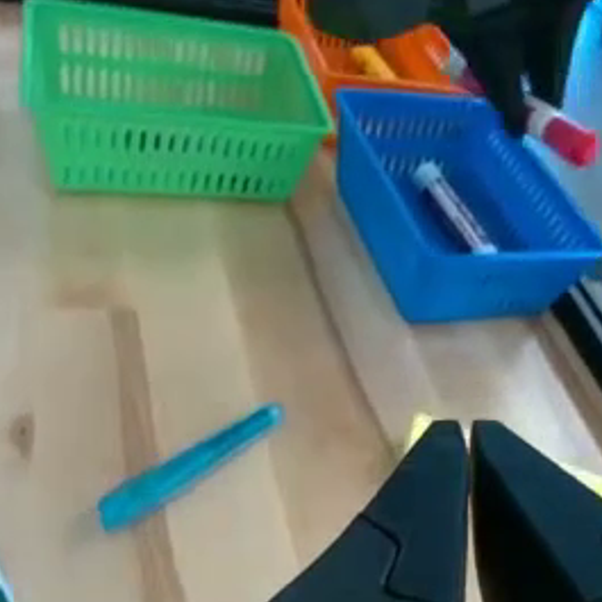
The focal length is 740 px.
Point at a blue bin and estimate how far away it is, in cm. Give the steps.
Position in the image: (400, 130)
Edges: (352, 90), (530, 311)
Size in pixels = √((530 - 352)² + (311 - 90)²) = 284 px
Physical size ≈ 16.6 cm
Distance = focal length × physical size / size in pixels = 740 × 16.6 / 284 = 43.3 cm
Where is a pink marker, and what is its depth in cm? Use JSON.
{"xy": [573, 141], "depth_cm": 34.9}
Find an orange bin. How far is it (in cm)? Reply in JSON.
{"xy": [416, 53], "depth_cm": 55.0}
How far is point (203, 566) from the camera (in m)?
0.265
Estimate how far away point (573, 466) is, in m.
0.340
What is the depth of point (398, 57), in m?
0.570
